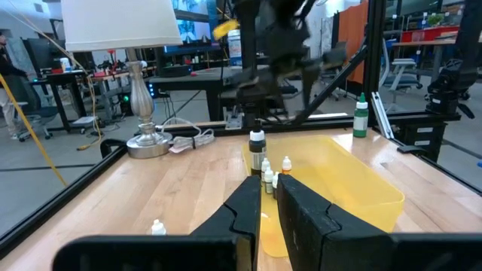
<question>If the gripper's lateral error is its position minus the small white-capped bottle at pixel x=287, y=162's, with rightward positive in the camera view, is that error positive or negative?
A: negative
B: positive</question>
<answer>A</answer>
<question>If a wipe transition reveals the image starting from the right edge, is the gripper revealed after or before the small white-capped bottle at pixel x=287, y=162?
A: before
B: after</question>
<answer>B</answer>
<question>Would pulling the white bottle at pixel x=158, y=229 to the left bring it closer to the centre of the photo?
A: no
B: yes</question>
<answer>A</answer>
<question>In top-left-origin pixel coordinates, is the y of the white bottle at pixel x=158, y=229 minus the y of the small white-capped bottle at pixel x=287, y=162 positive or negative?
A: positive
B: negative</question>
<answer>A</answer>
